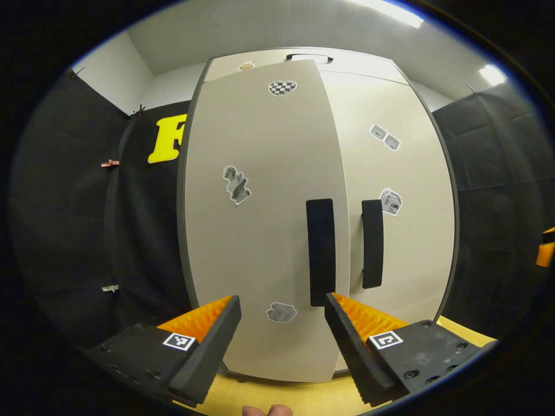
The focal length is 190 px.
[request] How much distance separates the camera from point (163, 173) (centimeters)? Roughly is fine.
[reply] Roughly 76cm.
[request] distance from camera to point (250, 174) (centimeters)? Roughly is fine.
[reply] Around 25cm.
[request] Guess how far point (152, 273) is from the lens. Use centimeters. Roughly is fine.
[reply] The depth is 70cm.
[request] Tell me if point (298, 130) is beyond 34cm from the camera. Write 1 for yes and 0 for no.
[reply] 0
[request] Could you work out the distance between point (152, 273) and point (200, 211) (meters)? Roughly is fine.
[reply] It's about 0.74m.
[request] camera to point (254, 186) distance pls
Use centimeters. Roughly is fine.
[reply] 25cm, roughly.
